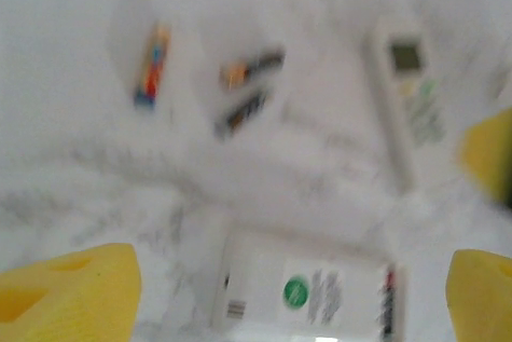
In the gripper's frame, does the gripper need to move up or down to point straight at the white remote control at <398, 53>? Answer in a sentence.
In gripper coordinates, the vertical direction toward the white remote control at <398, 53> is down.

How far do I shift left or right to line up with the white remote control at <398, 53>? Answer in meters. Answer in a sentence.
In the left-right direction, the white remote control at <398, 53> is displaced from the claw by 0.074 metres to the right.

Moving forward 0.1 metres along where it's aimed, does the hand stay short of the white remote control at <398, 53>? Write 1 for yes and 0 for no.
1

